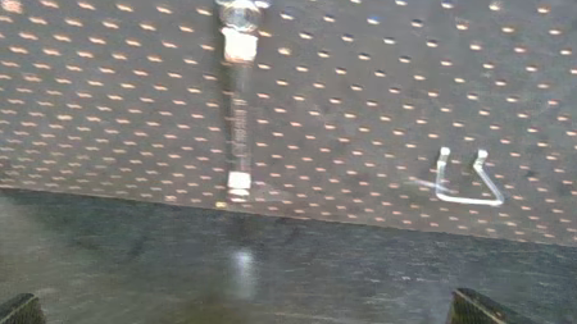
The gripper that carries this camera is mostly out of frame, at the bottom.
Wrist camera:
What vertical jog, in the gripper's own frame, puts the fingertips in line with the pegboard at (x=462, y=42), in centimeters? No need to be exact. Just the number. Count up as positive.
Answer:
3
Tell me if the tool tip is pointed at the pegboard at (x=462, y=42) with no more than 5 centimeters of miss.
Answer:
Nope
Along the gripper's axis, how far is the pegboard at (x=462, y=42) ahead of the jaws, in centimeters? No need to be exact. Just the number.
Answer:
20
